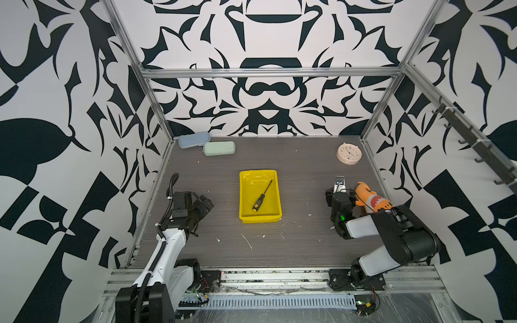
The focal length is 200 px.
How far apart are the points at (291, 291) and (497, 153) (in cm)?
75.3
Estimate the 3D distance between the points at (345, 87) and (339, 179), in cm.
50.4
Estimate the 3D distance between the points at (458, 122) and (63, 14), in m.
1.251
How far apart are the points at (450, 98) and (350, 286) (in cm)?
75.6
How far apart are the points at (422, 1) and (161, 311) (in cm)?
124.3
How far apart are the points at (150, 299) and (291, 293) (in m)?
0.513
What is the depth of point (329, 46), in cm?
88.0
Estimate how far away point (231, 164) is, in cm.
111.8
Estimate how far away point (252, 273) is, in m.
0.785
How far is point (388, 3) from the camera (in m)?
0.763
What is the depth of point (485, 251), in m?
0.602
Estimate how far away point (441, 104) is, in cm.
71.0
